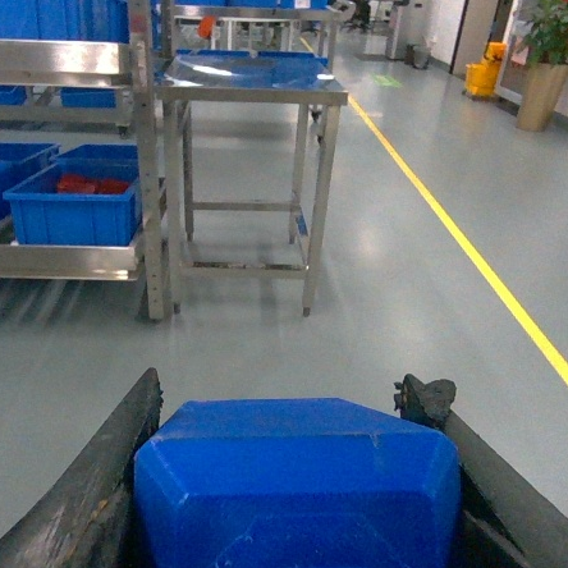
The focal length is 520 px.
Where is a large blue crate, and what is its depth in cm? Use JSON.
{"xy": [248, 484], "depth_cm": 6.3}
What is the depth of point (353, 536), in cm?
6.2
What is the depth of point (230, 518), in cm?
6.1
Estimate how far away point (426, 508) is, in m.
0.062
